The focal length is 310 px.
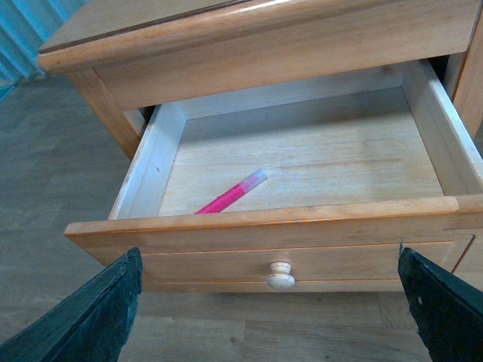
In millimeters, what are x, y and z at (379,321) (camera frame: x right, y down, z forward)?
(239, 243, 535)

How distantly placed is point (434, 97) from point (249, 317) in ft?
1.583

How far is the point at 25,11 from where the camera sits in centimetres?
143.0

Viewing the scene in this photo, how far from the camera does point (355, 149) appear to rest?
1.312 feet

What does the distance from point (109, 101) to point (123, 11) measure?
101 millimetres

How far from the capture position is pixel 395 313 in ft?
1.762

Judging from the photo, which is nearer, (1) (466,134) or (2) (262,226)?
(2) (262,226)

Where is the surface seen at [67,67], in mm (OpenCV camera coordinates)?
(-186, -121, 331)

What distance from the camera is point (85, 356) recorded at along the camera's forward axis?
0.069m

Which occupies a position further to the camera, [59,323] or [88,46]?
[88,46]

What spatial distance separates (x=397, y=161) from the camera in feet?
1.220

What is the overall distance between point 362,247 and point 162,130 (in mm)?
311

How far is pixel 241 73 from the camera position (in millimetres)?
333

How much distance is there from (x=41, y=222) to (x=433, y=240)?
41.21 inches

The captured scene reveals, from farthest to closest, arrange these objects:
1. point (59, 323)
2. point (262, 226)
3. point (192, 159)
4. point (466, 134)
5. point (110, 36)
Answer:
point (192, 159)
point (110, 36)
point (466, 134)
point (262, 226)
point (59, 323)

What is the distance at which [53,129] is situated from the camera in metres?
1.318

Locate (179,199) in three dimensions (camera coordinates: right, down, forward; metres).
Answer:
(-0.084, 0.025, 0.420)

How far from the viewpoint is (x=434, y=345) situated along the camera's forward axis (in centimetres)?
8.4

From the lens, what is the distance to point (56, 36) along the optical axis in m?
0.348

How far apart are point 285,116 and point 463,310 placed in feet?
1.379

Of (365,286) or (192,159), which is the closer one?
(365,286)

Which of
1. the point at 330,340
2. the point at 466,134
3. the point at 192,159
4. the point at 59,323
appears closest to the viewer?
the point at 59,323
